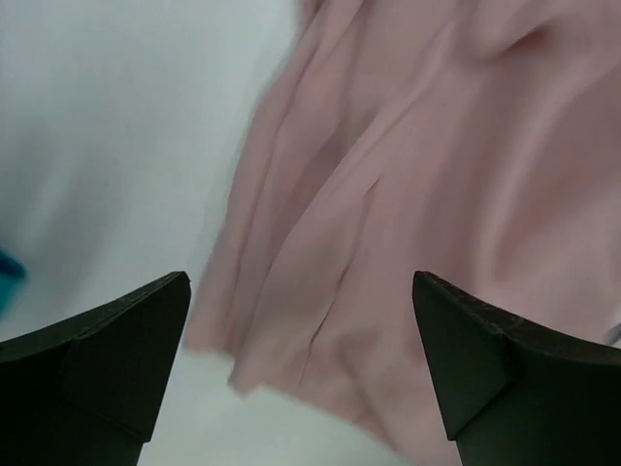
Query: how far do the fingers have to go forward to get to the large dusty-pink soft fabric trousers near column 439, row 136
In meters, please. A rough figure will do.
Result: 0.11 meters
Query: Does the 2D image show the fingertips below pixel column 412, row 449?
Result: no
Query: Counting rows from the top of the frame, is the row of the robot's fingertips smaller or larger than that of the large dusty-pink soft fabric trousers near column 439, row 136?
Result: larger
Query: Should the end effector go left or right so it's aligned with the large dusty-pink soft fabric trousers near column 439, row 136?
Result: right
